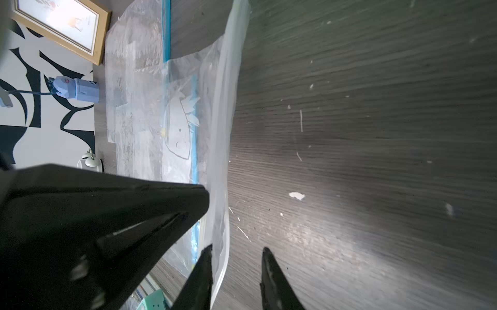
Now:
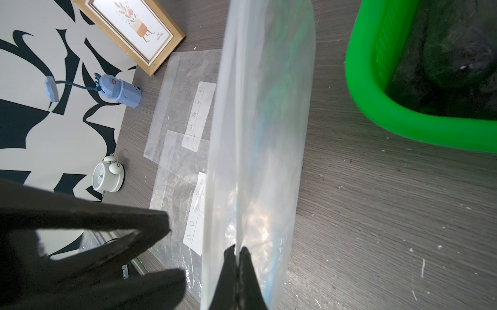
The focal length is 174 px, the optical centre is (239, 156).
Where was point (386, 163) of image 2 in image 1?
[255, 24]
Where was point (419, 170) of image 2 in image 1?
[281, 10]
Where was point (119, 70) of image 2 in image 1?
[82, 75]
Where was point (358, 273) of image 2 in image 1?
[254, 161]
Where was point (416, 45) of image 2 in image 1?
out of view
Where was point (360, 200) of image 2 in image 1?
[243, 81]
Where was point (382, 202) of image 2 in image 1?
[259, 69]
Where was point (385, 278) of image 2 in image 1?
[274, 153]
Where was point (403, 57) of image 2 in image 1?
out of view
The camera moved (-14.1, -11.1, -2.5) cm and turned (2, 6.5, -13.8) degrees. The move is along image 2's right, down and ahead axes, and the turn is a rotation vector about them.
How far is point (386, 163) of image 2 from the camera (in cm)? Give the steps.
Same point in image 1: (255, 24)
Lens distortion: small, but non-square pixels can throw off triangulation
Estimated depth ≈ 19.3 cm
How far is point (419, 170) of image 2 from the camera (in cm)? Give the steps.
Same point in image 1: (281, 10)
Lens distortion: small, but non-square pixels can throw off triangulation
Estimated depth ≈ 17.7 cm
